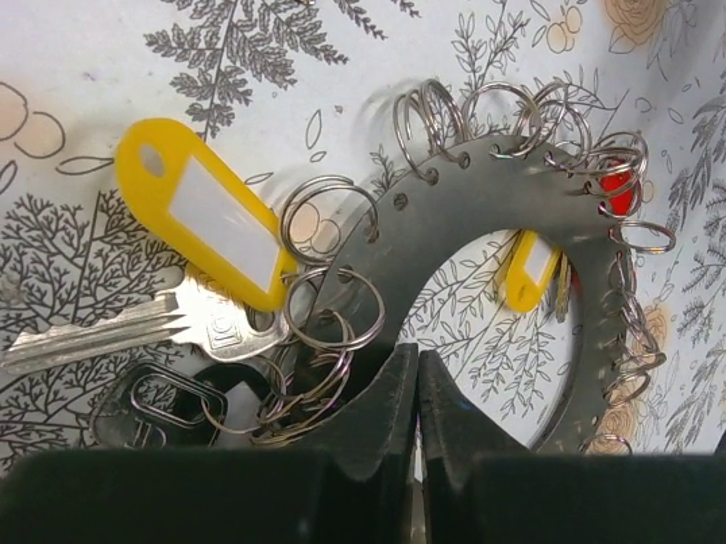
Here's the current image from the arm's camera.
How far is it from the fingertips to the red tag?
=> ~0.094 m.
does the yellow-tagged key seen at (181, 192) fall within 0.1 m of gripper tips
=> Yes.
How far am I from the silver key seen at (190, 313), measured at the fingertips?
=> ~0.061 m.
